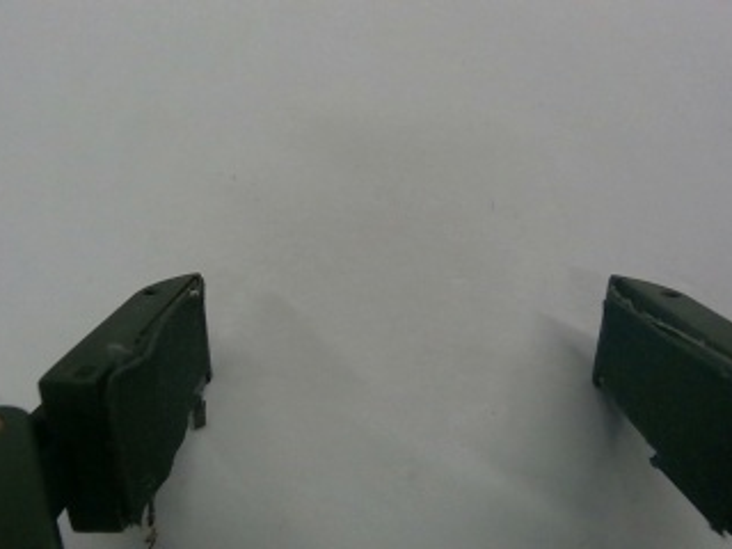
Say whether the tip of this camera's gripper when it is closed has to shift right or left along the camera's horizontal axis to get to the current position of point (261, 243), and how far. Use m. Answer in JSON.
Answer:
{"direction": "left", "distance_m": 0.034}

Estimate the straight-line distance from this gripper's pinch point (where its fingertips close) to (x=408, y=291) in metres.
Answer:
0.008

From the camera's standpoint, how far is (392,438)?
10.4 centimetres

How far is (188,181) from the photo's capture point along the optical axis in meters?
0.132

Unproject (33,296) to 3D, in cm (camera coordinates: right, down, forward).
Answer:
(-7.8, 0.5, 11.5)

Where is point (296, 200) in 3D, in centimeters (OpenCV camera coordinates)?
(-1.8, -2.0, 13.0)

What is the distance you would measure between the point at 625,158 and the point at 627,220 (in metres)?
0.022

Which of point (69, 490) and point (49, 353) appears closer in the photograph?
point (69, 490)

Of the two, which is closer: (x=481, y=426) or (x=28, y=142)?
(x=481, y=426)

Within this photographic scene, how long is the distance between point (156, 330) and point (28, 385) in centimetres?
5.7

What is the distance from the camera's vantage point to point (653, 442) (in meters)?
0.077

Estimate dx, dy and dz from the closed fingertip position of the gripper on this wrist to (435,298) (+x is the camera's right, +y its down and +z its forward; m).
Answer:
(0.009, -0.001, 0.006)

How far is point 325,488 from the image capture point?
0.099 metres

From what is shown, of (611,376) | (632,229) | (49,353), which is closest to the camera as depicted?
(611,376)

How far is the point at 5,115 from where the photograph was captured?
0.140 metres

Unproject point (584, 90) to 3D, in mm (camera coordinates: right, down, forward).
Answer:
(67, -57, 154)

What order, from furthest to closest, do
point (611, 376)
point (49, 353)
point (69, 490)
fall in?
point (49, 353)
point (611, 376)
point (69, 490)

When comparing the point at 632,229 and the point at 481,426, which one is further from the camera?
the point at 632,229

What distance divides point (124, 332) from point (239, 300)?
0.156 ft

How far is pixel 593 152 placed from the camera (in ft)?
0.466

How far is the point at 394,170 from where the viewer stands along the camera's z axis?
5.37 inches

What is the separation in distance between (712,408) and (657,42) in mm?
147

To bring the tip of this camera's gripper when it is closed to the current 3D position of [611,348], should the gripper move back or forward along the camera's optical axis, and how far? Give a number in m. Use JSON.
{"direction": "back", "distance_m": 0.023}

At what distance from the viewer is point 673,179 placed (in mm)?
138

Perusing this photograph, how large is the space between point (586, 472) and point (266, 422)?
0.067 metres

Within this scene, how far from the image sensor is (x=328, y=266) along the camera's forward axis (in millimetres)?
122

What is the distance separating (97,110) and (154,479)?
11.6cm
